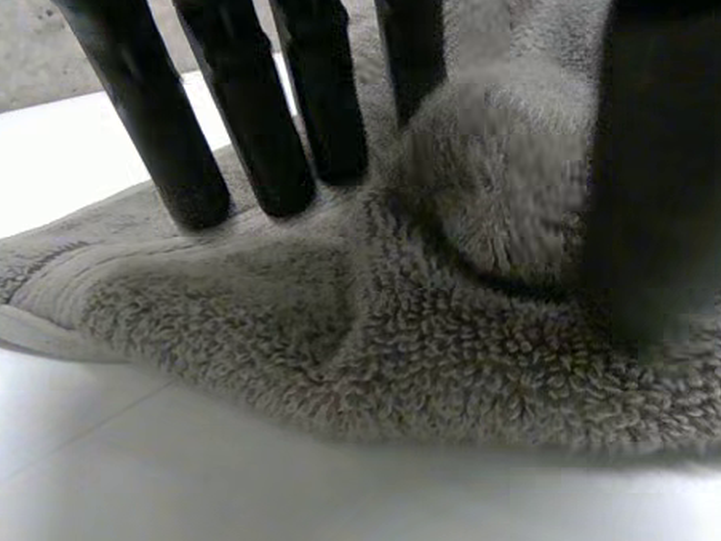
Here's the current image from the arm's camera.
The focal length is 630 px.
Input: Guess how far the point at [122, 160] is from the lens.
[A] 27.1 in [B] 7.2 in [C] 14.0 in
Output: [C] 14.0 in
Input: Distance of the point at [45, 76] from the lens?
[A] 24.1 in [B] 12.0 in
Output: [A] 24.1 in
Input: Guess how far the point at [24, 189] is from the lens.
[A] 23.7 in [B] 12.9 in
Output: [B] 12.9 in
Input: Tell me the distance from the viewpoint to the point at [5, 42].
[A] 41.6 in [B] 75.1 in [C] 23.0 in [D] 135.7 in
Output: [C] 23.0 in
